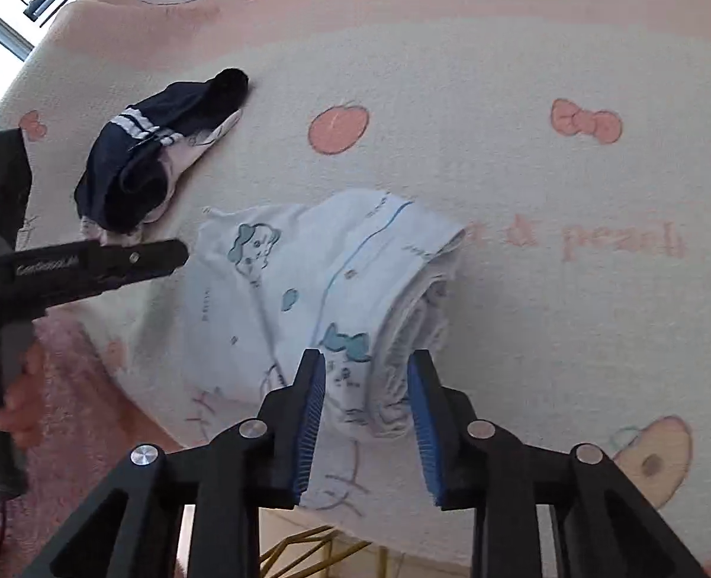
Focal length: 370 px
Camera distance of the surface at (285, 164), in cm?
I'd say 30.4 cm.
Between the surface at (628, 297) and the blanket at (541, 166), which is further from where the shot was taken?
The blanket at (541, 166) lies farther out.
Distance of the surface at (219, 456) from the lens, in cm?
Estimated at 6.7 cm.
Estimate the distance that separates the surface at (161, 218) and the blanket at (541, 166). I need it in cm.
About 35.9 cm apart.
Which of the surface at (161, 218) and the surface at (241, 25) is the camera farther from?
The surface at (241, 25) is deeper.
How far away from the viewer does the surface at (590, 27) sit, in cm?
Approximately 22.2 cm.
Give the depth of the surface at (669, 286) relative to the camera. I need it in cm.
The camera is 15.9 cm from the surface at (669, 286).
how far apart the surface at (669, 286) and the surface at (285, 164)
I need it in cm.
Around 31.1 cm.
